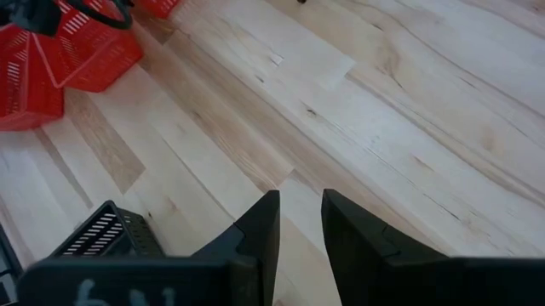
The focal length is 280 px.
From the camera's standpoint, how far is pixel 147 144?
36.2 centimetres

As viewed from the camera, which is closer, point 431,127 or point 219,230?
point 431,127

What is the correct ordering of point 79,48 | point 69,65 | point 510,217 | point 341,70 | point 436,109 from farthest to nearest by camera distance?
point 79,48 → point 69,65 → point 341,70 → point 436,109 → point 510,217

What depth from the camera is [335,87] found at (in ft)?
0.99

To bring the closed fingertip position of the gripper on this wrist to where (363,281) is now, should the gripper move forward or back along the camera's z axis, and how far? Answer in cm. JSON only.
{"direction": "back", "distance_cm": 4.2}

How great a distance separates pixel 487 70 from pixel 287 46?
20.5 centimetres

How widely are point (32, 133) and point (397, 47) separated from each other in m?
0.54

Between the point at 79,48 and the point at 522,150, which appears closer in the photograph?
the point at 522,150

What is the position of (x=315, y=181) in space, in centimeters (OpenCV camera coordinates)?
(4.1, 2.8, 28.7)

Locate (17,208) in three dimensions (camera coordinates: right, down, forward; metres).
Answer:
(-0.387, 0.081, 0.411)

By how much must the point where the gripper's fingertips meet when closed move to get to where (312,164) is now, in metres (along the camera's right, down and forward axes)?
(0.029, -0.008, 0.183)

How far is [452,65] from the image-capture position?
270 millimetres

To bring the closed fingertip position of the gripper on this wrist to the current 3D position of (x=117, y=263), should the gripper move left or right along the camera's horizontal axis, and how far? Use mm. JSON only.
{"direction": "left", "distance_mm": 30}

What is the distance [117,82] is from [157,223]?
0.724 feet

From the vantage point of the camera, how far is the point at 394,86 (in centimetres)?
28.3

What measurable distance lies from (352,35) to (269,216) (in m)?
0.29

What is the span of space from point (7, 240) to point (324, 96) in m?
0.50

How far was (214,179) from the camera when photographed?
32.3 cm

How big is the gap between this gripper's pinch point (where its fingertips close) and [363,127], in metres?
0.20

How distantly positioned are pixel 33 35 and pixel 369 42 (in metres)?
0.45

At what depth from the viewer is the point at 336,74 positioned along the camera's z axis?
0.30 metres

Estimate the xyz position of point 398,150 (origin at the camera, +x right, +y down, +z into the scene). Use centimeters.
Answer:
(12.0, -0.4, 26.9)

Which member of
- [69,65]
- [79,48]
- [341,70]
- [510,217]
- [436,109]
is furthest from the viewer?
[79,48]

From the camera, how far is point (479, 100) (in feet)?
0.84

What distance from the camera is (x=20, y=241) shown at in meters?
0.40

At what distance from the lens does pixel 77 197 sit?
380 mm

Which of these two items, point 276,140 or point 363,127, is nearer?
point 363,127
